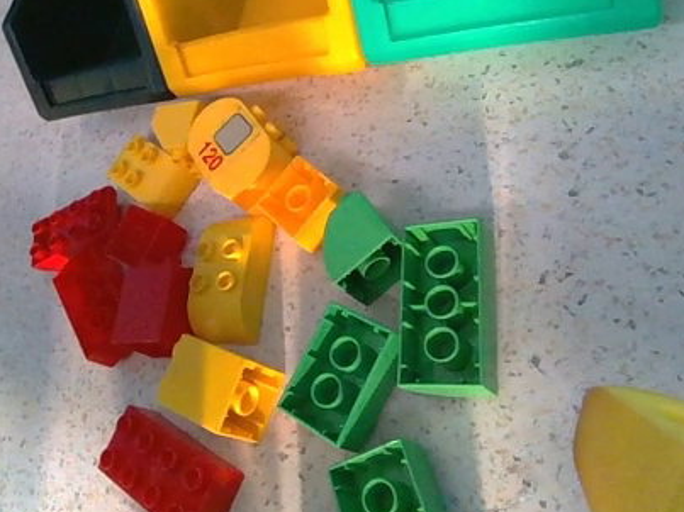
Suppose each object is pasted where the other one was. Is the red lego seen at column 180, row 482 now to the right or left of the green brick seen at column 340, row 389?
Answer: Right.
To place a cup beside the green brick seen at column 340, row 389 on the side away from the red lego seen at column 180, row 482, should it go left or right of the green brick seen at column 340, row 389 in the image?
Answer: Right.
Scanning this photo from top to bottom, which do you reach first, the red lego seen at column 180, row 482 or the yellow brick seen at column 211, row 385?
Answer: The yellow brick.
